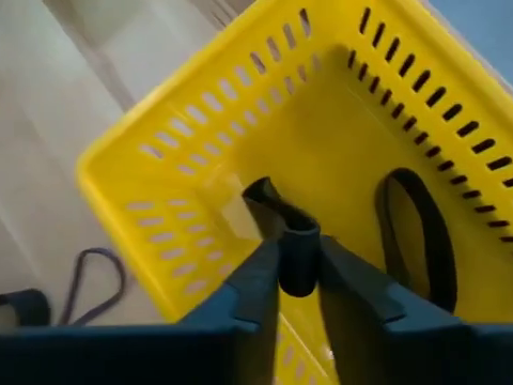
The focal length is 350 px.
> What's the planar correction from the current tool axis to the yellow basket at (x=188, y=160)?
4.3 centimetres left and 1.8 centimetres up.
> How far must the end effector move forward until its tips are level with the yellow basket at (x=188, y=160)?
4.2 centimetres in the pointing direction.
